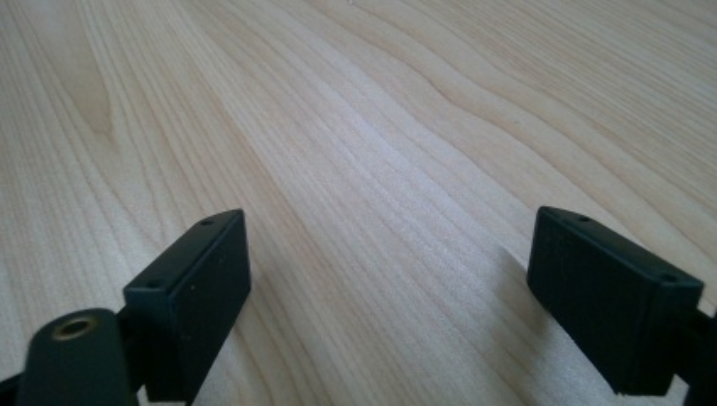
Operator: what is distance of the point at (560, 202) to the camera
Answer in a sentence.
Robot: That's 11.5cm.
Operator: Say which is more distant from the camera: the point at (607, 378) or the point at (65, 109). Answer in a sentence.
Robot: That would be the point at (65, 109).
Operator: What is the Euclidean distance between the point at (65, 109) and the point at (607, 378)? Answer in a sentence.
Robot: I get 17.8cm.
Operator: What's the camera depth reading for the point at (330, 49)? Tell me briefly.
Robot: Looks like 14.8cm.
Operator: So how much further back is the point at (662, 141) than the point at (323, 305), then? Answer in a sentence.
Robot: The gap is 2.8cm.
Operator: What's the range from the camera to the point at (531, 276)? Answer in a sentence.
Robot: The depth is 10.0cm.
